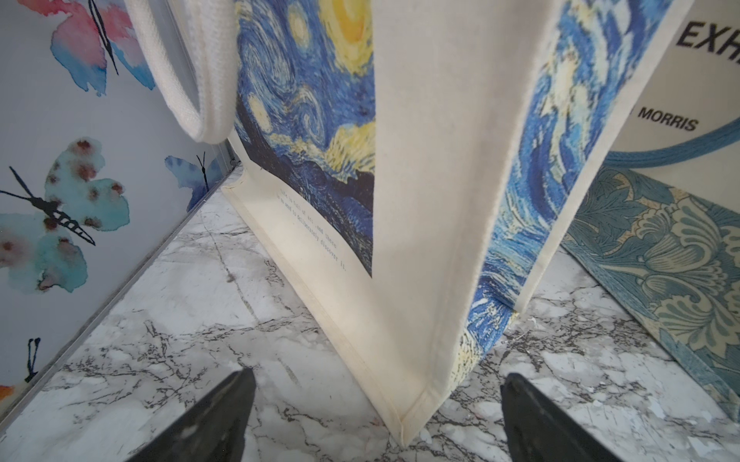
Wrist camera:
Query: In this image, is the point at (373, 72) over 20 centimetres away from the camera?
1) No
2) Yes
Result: 1
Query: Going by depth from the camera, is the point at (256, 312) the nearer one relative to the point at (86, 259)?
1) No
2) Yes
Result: 2
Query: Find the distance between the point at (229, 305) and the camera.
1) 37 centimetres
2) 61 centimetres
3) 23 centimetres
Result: 3
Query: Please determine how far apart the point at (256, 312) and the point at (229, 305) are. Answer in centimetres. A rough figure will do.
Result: 3 centimetres
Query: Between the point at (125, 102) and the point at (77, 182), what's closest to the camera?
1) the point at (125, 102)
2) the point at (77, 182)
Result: 2
